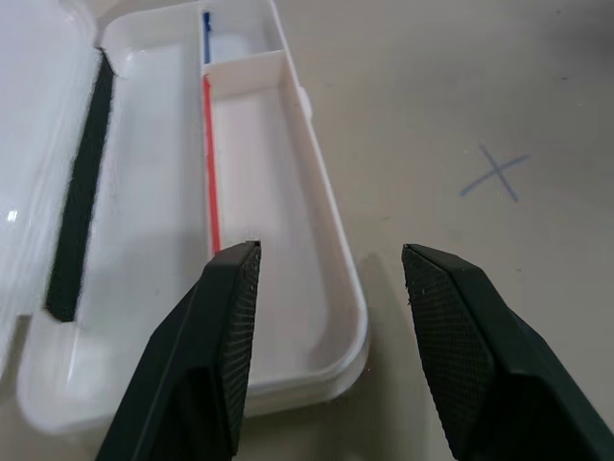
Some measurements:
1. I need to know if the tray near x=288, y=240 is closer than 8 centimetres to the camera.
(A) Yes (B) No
B
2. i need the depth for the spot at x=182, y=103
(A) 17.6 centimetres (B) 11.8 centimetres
A
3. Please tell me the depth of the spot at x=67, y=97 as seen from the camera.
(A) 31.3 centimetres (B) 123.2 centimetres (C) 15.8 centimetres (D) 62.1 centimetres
C
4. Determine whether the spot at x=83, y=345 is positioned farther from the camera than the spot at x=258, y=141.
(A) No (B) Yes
A
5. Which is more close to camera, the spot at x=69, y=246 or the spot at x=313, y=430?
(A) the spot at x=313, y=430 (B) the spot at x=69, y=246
A
